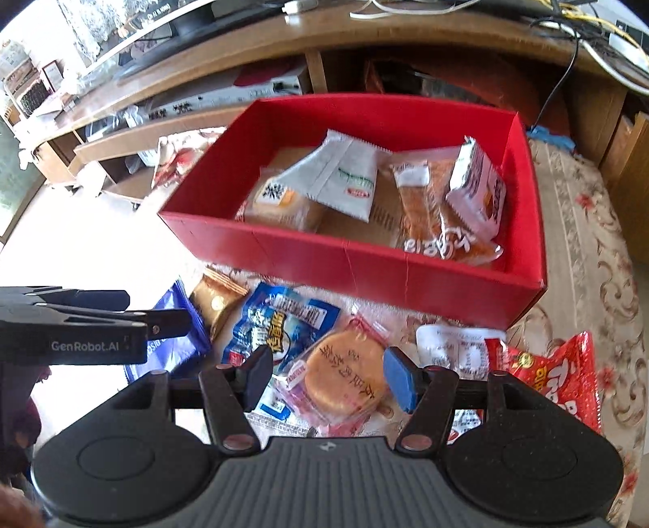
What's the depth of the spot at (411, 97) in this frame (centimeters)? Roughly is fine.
24 cm
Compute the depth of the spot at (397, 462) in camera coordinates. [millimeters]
50 mm
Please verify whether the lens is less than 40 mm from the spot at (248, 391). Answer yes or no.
No
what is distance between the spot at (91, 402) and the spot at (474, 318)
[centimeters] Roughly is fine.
36 cm
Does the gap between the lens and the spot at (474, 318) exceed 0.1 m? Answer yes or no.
Yes
